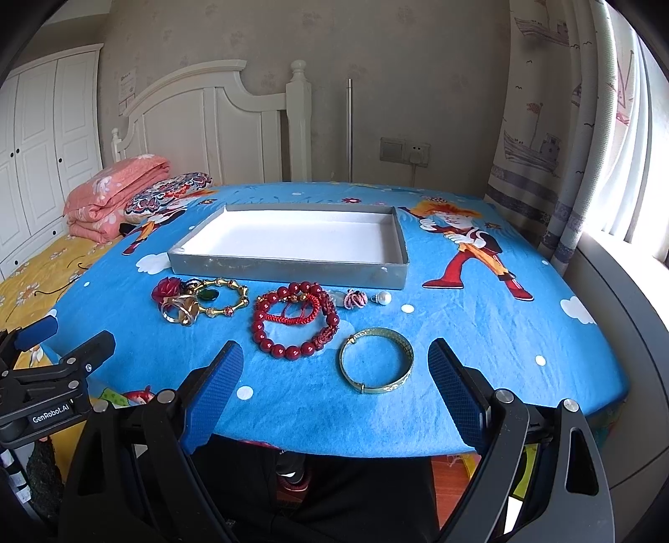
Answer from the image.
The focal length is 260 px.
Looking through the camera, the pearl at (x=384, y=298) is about 247 millimetres away.
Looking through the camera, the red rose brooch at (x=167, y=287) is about 234 millimetres away.
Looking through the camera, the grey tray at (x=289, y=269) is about 267 millimetres away.
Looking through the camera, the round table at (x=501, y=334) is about 211 millimetres away.
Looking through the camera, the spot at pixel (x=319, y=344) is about 199 millimetres away.
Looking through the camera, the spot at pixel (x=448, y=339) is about 211 millimetres away.
